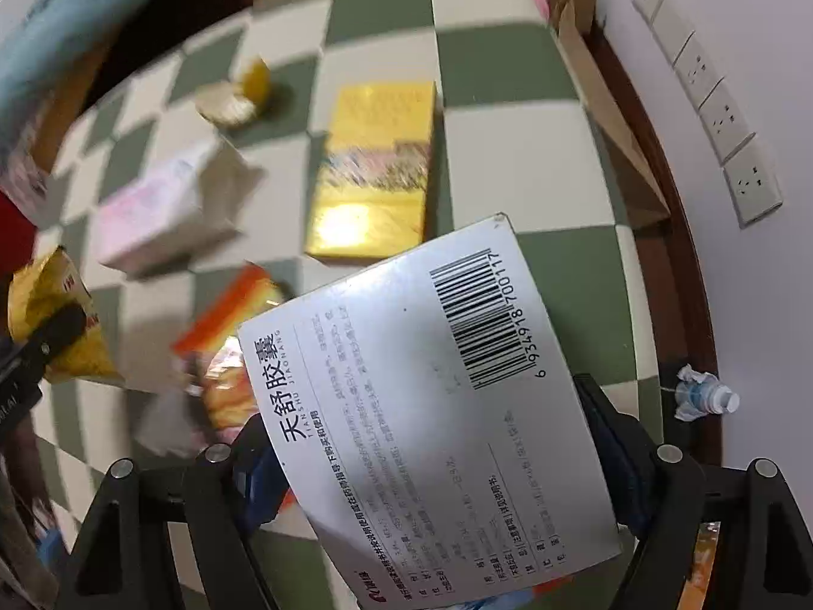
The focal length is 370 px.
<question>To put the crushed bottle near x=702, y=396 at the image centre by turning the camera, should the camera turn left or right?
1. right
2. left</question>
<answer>1</answer>
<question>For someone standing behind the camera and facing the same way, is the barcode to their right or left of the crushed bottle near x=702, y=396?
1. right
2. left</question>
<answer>2</answer>
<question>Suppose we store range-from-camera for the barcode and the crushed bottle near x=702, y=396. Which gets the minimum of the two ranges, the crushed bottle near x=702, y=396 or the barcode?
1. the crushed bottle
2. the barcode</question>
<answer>2</answer>
